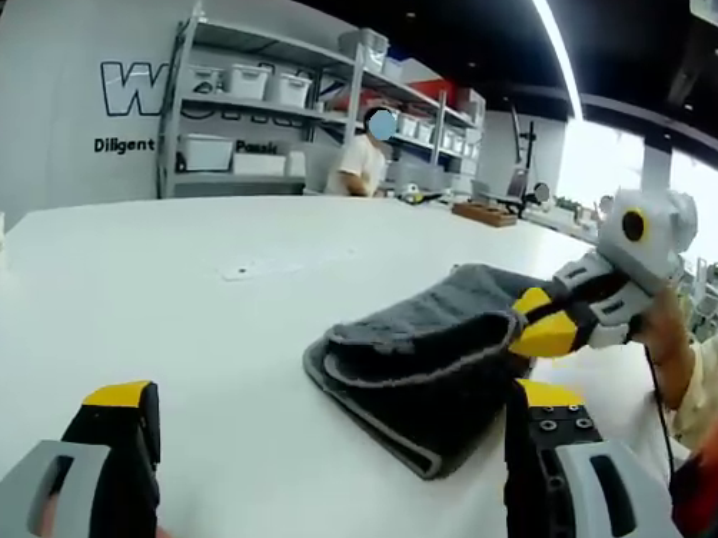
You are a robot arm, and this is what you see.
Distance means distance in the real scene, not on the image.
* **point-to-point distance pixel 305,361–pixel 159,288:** 21.5 cm
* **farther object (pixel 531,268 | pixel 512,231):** pixel 512,231
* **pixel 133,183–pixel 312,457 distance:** 260.4 cm
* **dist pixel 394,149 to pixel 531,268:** 371.7 cm
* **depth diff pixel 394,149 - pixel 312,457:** 384.8 cm
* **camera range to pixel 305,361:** 25.1 cm
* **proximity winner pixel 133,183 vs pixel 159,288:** pixel 159,288
